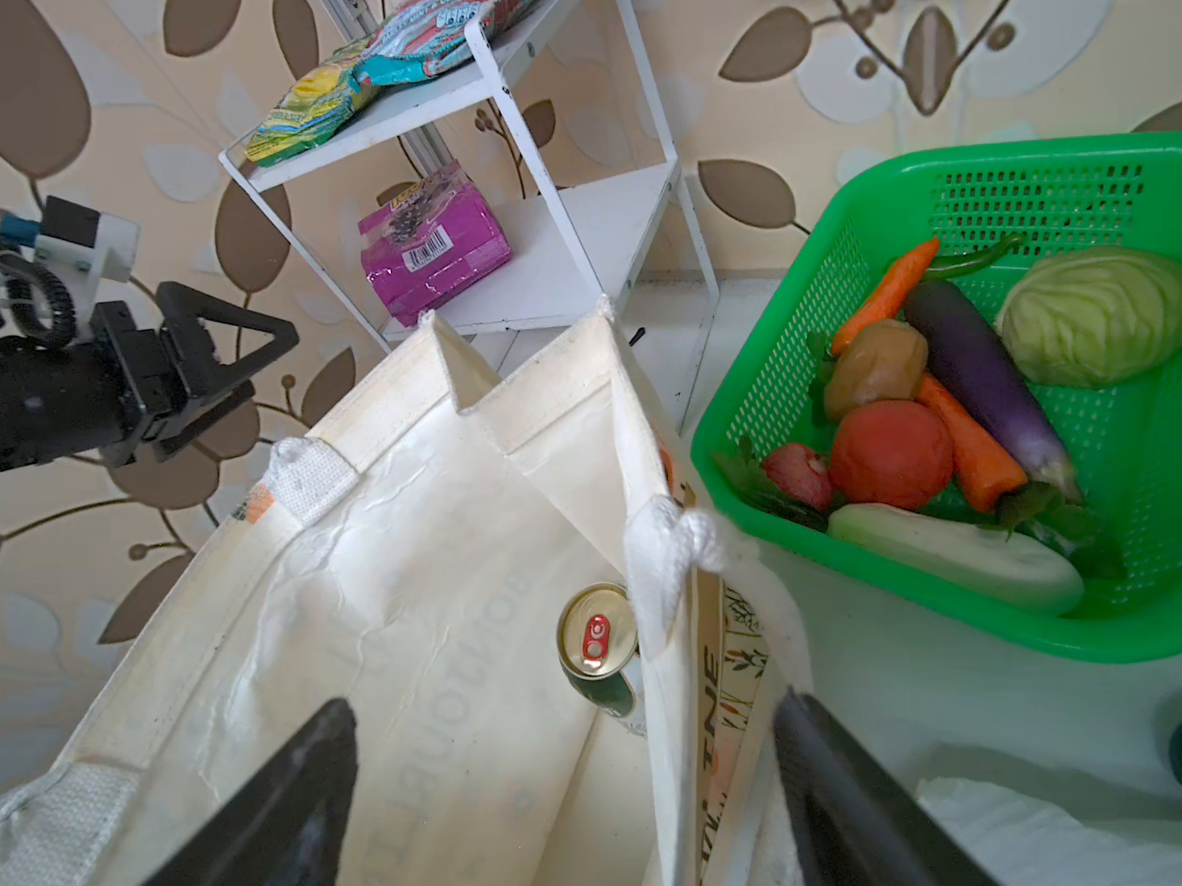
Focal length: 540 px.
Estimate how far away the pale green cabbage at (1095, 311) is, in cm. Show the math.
Physical size ≈ 8.3 cm
Endpoints: (1083, 250), (1111, 383)
Apparent size = √((1111 - 1083)² + (383 - 250)²) = 136 px
Distance = focal length × physical size / apparent size = 540 × 8.3 / 136 = 33.0 cm
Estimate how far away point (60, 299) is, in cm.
29.6
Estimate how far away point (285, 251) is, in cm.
65.9
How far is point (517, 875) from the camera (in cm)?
33.6
